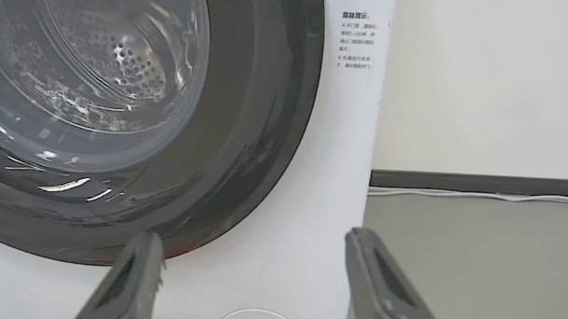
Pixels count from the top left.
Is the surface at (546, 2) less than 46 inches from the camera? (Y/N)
Y.
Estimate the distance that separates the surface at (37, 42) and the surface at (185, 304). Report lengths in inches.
Looks like 14 inches.
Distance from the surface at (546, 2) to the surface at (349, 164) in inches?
About 22 inches, straight-line.
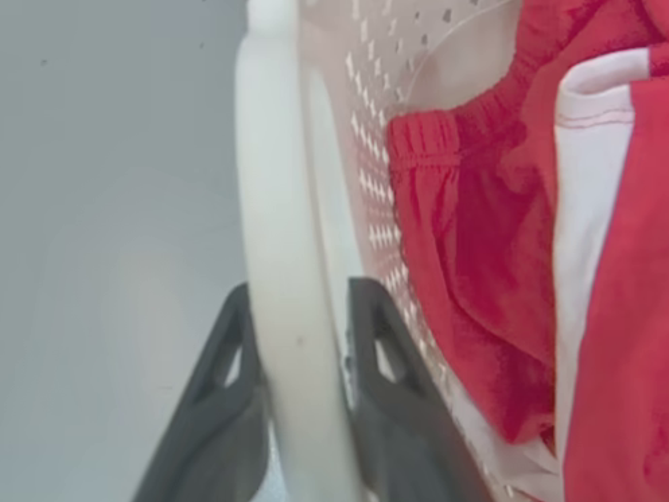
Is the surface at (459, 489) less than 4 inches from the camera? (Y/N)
Y.
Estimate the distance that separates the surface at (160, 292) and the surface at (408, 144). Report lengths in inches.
Looks like 5 inches.
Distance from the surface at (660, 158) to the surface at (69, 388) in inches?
About 9 inches, straight-line.
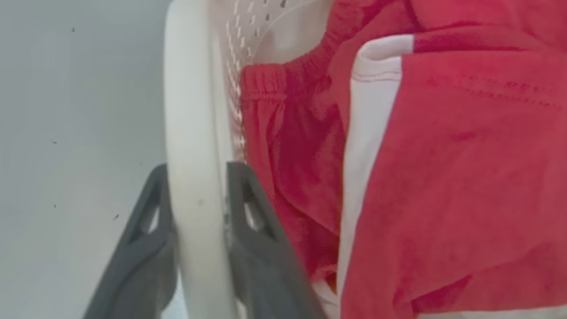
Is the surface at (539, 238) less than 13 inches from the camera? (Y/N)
Y.
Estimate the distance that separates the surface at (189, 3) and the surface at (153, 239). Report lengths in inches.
Looks like 2 inches.
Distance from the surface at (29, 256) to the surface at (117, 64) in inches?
About 5 inches, straight-line.
